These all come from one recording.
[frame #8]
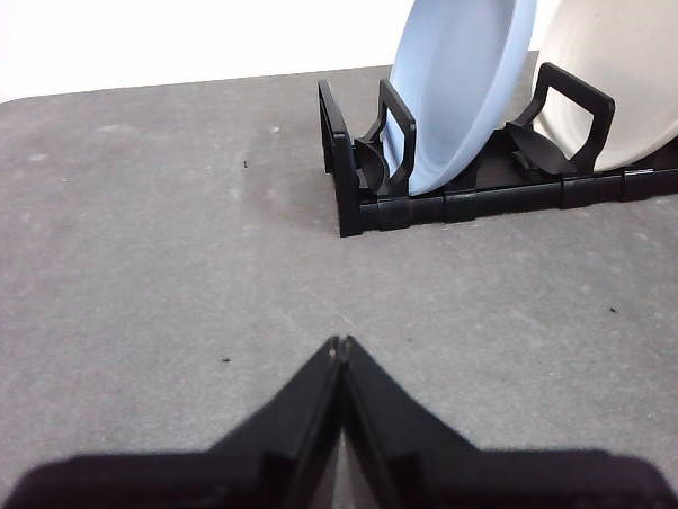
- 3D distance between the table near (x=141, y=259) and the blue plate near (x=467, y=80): 0.27 m
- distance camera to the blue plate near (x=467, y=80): 0.37 m
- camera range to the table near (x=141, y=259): 0.37 m
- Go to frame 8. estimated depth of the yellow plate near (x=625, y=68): 0.40 m
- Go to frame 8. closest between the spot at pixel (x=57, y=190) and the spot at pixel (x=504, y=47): the spot at pixel (x=504, y=47)
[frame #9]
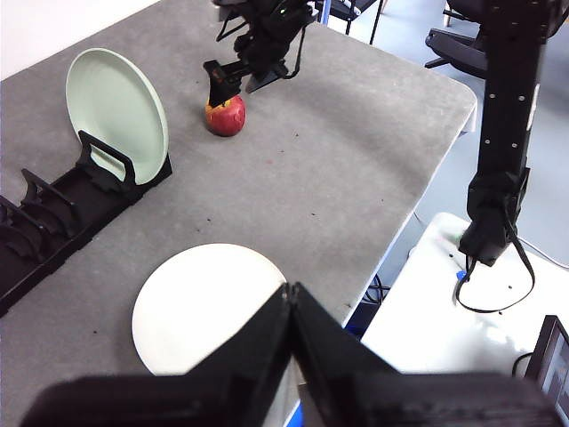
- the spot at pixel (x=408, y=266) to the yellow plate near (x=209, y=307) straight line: 0.31 m
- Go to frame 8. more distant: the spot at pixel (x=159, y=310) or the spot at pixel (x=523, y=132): the spot at pixel (x=523, y=132)
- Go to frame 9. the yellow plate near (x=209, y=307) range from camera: 0.54 m
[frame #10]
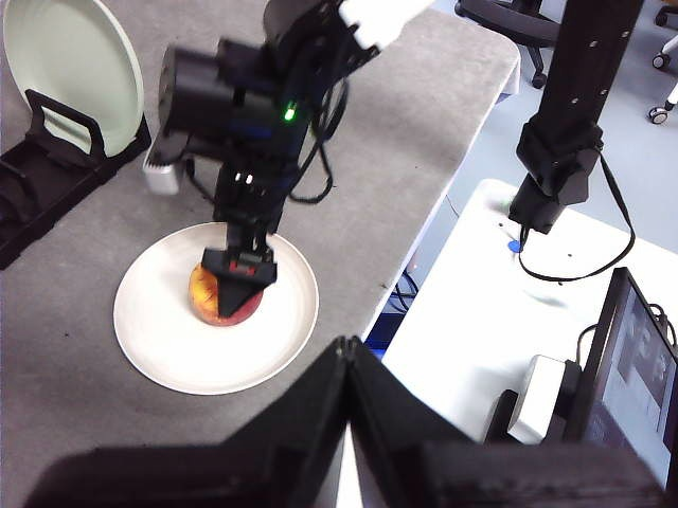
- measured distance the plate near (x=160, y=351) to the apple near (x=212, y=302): 0.07 m
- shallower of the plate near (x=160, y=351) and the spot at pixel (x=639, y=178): the plate near (x=160, y=351)
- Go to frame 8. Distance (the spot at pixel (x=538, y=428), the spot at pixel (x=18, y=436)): 0.25 m
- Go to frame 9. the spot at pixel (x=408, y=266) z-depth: 0.62 m
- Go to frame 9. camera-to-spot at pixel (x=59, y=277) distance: 0.55 m
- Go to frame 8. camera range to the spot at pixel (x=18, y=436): 0.25 m
